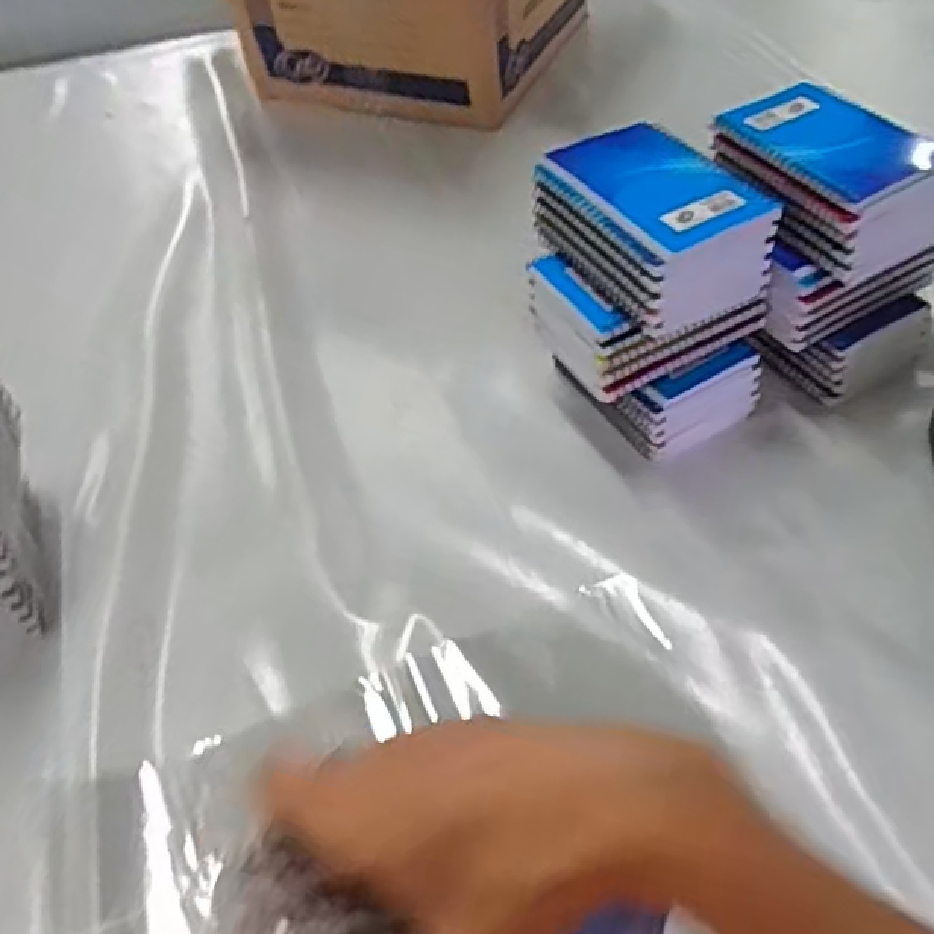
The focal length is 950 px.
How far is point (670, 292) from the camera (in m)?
0.553
